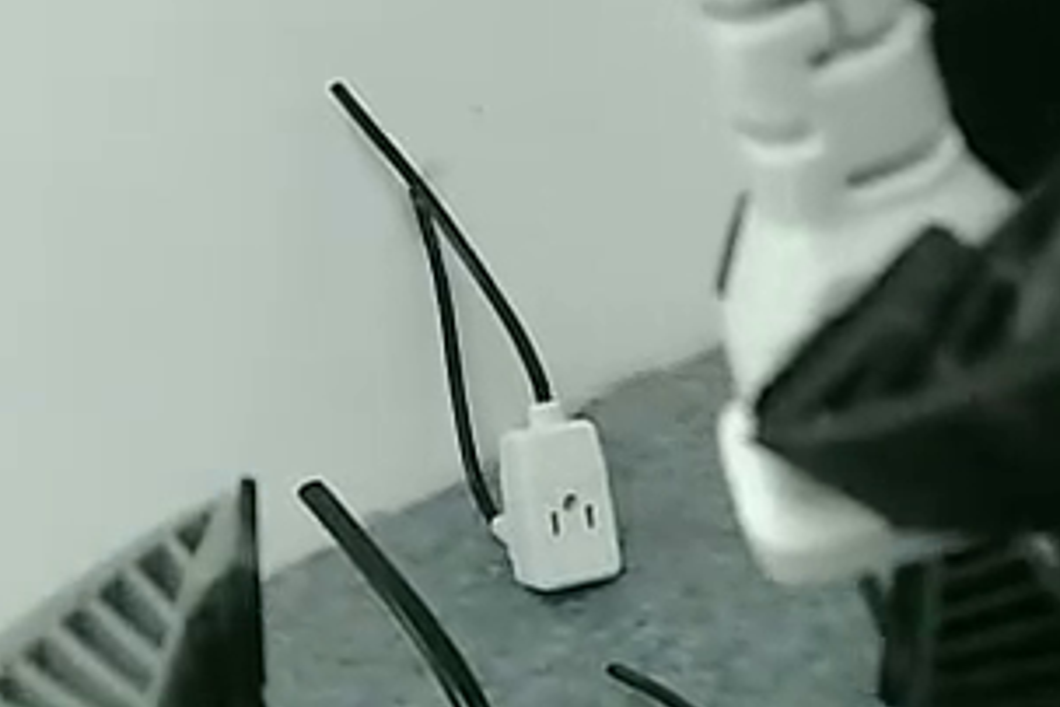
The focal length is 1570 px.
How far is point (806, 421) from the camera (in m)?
0.086
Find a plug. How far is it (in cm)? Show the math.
Pixel: (557, 509)
Endpoints: (535, 404), (565, 587)
Size in pixels = sqrt((565 - 535)^2 + (587 - 404)^2) = 185 px
Real size ≈ 5.8 cm
Depth = focal length * real size / size in pixels = 1570 * 5.8 / 185 = 49.2 cm
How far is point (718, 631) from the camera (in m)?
0.463
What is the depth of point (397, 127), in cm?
55.8
